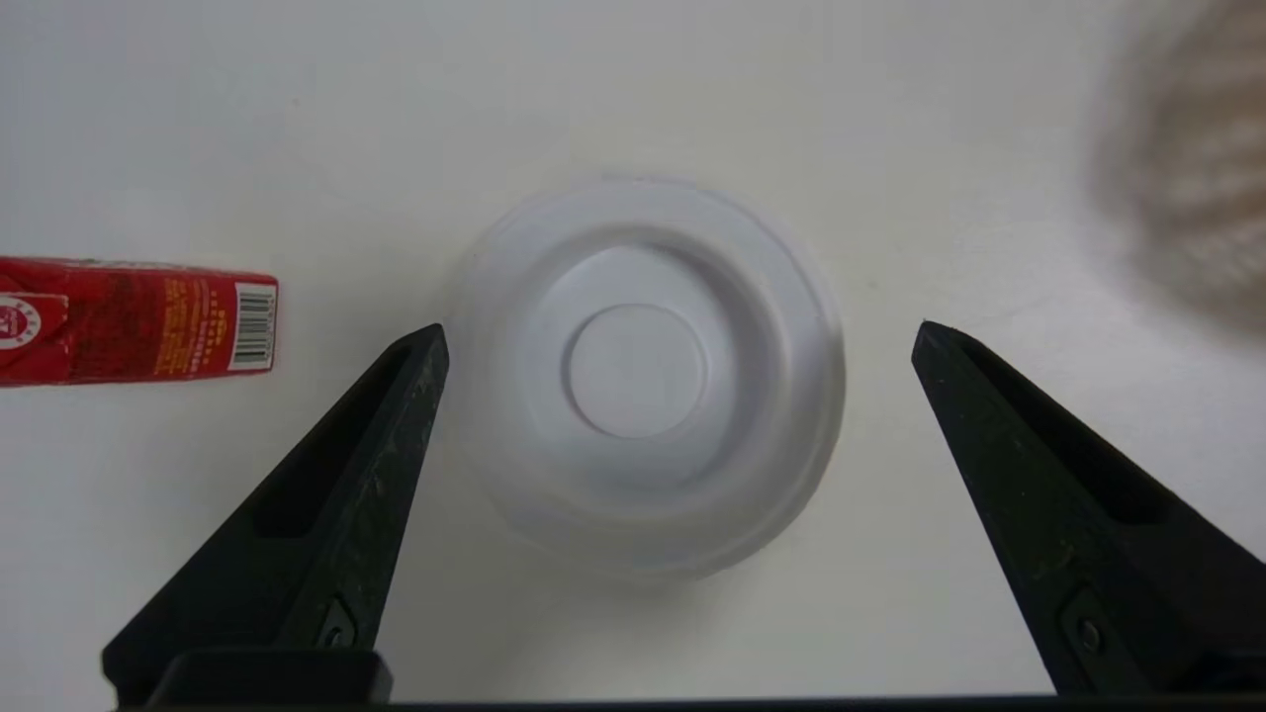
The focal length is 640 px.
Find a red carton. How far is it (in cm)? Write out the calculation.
Location: (135, 318)
Opposite edges: (139, 263), (139, 382)
Size in pixels = 382 - 263 = 119 px
Actual size: about 3.2 cm
Depth = focal length * actual size / size in pixels = 640 * 3.2 / 119 = 17.2 cm
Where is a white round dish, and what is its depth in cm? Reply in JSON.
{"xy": [638, 370], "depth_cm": 18.6}
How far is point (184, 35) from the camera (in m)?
0.227
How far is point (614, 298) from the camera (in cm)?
18.6
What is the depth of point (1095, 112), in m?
0.172
